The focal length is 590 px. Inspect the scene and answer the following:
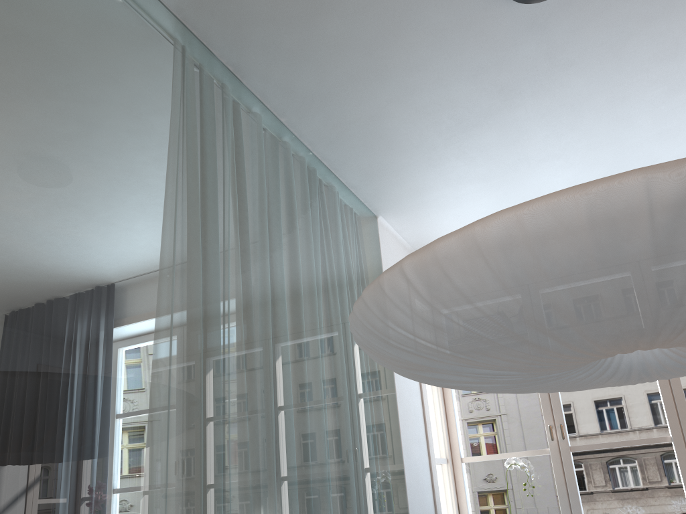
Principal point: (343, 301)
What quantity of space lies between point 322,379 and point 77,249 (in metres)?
1.26

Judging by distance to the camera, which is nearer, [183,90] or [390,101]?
[183,90]

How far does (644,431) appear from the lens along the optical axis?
52465mm

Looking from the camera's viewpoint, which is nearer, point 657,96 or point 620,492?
point 657,96

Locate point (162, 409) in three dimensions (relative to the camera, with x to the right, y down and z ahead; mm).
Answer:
(-477, 285, 1566)

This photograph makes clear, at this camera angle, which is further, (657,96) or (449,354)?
(657,96)

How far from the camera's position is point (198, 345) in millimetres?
1760

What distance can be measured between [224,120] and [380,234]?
1566 millimetres

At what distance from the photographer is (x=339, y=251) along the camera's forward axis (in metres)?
2.93

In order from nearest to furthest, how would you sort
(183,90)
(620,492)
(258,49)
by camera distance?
(183,90), (258,49), (620,492)

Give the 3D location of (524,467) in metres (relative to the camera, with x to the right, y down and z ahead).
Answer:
(1.11, 1.01, 3.62)

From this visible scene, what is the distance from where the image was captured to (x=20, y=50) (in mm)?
1384

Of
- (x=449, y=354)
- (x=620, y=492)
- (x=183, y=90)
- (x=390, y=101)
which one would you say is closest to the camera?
(x=449, y=354)

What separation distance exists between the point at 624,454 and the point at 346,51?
58.6 meters

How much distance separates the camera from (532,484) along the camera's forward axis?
185ft

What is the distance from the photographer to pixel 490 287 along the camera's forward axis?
43.4 inches

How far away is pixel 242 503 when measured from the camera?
1797mm

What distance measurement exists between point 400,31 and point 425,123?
60 centimetres

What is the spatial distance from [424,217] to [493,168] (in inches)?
24.0

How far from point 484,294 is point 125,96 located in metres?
1.20

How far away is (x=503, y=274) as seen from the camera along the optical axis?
3.51 feet

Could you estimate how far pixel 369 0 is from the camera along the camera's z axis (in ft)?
6.63

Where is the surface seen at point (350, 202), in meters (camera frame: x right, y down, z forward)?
(0.04, -0.54, 3.21)
